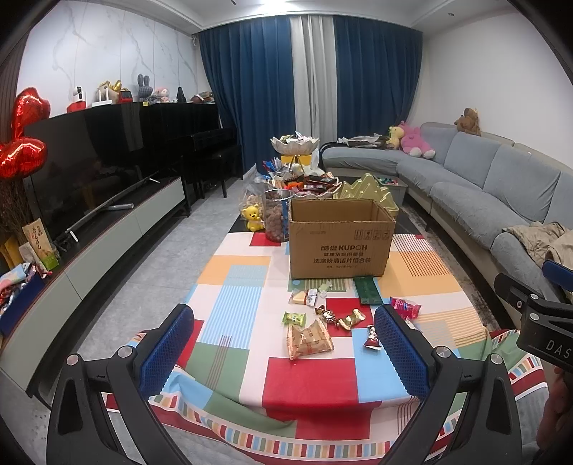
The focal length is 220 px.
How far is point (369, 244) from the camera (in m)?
0.45
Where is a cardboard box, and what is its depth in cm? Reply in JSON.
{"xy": [337, 238], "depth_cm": 44.9}
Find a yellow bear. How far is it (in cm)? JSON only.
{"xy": [251, 212], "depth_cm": 71.7}
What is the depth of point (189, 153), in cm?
165.0
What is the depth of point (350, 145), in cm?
210.8
